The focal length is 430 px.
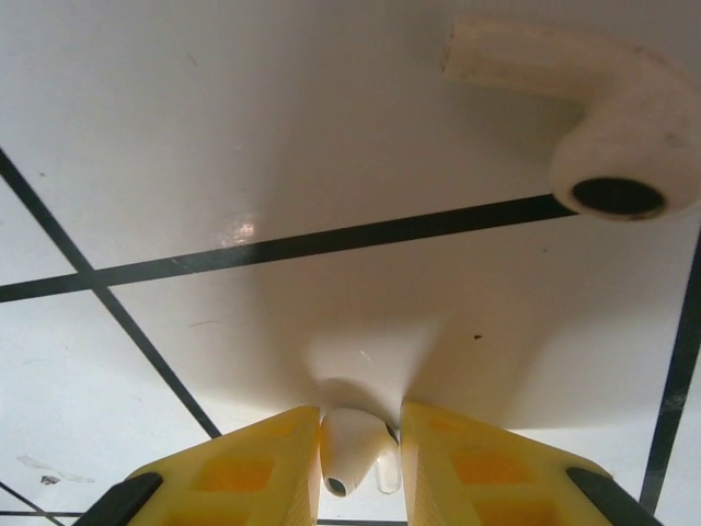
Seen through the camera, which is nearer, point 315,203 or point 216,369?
point 315,203

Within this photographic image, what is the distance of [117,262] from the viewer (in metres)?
0.076

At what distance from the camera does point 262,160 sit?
60 mm

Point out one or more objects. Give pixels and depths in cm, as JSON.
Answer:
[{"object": "earbud", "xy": [351, 455], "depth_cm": 8.6}]

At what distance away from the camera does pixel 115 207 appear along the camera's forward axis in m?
0.069

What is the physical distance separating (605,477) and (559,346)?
2.1 cm

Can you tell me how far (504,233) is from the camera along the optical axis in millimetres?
62

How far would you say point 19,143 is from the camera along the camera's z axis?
64mm

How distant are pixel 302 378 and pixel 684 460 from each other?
0.081 meters

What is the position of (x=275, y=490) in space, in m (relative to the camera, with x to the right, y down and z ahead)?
(-0.010, 0.031, 0.060)

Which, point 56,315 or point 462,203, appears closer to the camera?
point 462,203

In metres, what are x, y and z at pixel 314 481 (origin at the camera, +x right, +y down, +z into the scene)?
(-0.007, 0.041, 0.082)

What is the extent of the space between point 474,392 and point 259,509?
0.047 meters

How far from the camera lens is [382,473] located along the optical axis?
100 mm

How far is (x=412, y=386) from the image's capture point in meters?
0.086

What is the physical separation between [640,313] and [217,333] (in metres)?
0.074

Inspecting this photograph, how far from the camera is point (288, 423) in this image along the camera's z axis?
0.264 ft
